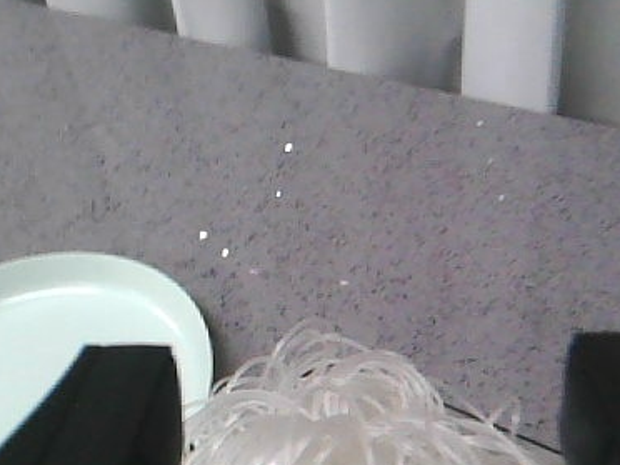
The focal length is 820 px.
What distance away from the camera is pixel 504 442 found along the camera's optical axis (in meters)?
0.261

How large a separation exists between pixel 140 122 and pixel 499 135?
9.96 inches

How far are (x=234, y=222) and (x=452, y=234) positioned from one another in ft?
0.437

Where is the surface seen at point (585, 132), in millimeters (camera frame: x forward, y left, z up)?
(544, -186, 67)

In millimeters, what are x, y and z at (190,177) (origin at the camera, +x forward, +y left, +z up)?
(543, 78, 36)

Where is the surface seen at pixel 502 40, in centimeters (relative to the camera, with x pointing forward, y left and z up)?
(55.1, -13.2, 13.1)

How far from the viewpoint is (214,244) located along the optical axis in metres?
0.496

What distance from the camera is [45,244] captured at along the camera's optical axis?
20.02 inches

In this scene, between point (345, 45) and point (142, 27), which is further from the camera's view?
point (142, 27)

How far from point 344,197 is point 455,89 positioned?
0.173m

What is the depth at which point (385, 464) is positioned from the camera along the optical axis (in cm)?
23.8

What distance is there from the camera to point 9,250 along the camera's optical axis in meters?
0.506

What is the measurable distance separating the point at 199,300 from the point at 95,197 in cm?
12.0

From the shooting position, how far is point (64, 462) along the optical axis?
0.086 m

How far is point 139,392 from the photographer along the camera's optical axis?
0.097 metres

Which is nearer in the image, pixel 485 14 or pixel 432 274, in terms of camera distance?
pixel 432 274

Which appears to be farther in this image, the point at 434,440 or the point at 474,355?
the point at 474,355

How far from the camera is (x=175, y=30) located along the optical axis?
27.71 inches

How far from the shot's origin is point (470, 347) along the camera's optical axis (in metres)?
0.425

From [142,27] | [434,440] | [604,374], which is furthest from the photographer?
[142,27]

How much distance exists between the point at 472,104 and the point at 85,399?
512 mm

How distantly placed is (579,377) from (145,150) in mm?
492

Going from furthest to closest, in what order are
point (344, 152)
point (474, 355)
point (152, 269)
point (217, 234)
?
point (344, 152) > point (217, 234) > point (152, 269) > point (474, 355)
